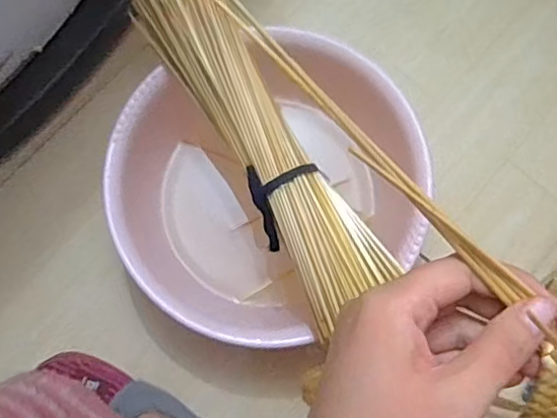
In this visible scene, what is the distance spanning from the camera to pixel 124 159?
26.79 inches

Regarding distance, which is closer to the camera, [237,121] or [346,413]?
[346,413]

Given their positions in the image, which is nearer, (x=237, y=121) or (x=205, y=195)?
(x=237, y=121)

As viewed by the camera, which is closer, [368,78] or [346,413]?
[346,413]

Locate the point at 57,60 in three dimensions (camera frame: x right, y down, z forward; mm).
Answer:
(-283, -190, 780)

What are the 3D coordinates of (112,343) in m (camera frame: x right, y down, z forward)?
(-0.209, 0.169, 0.768)

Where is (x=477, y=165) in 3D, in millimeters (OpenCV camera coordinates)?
(262, -57, 813)

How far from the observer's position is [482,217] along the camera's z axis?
0.80 meters

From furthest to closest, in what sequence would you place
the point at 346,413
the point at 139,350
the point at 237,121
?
1. the point at 139,350
2. the point at 237,121
3. the point at 346,413

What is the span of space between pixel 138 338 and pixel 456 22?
1.953ft

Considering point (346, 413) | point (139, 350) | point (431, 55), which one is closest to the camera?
point (346, 413)

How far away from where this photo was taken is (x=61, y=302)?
2.572 feet

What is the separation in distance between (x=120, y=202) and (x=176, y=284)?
4.38 inches

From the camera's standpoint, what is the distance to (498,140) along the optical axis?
2.696ft

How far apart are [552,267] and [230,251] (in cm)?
41.2

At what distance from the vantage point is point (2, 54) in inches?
28.38

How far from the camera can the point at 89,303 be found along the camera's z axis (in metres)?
0.78

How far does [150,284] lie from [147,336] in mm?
140

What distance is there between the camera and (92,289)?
0.79 metres

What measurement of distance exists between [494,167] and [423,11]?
0.772 ft

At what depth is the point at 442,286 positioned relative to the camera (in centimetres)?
27.1

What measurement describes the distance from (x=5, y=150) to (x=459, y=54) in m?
0.62

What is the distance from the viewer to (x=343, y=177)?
818 millimetres
